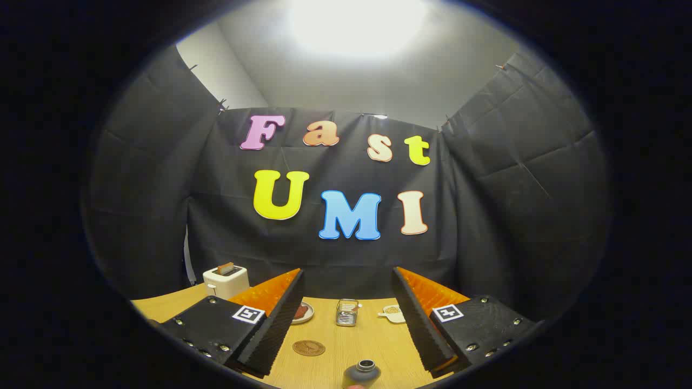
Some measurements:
Q: From the viewpoint of this shot, is the spot at x=375, y=251 under 44 cm away? Format: JSON
A: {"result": false}
Q: How far does the spot at x=252, y=85 lie from the point of view of this shot (cm)? Format: JSON
A: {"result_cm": 165}
Q: Can you estimate how far the spot at x=375, y=251 is from the handle near x=393, y=313 (cm)? Format: JSON
A: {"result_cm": 39}
